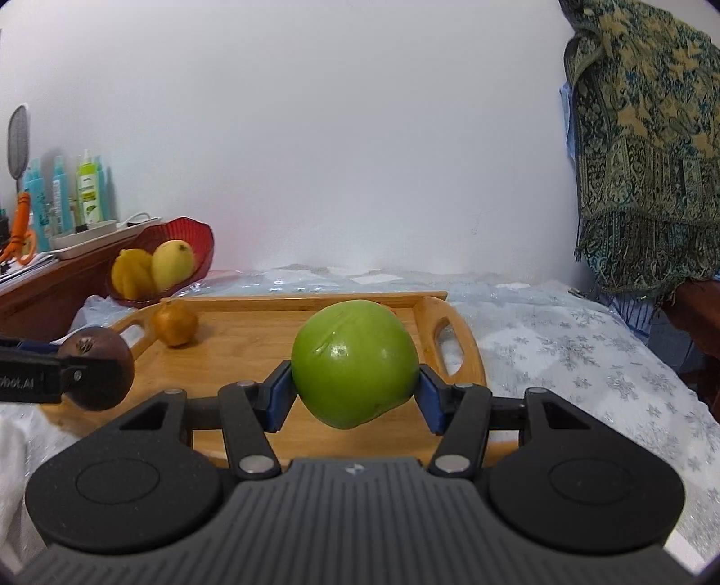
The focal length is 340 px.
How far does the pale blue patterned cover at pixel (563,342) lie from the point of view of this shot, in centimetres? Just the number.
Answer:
31.6
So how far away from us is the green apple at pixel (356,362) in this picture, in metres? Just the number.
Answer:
0.112
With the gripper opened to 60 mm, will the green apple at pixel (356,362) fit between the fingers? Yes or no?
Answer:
yes
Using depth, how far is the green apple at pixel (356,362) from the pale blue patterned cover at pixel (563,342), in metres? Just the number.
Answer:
0.307
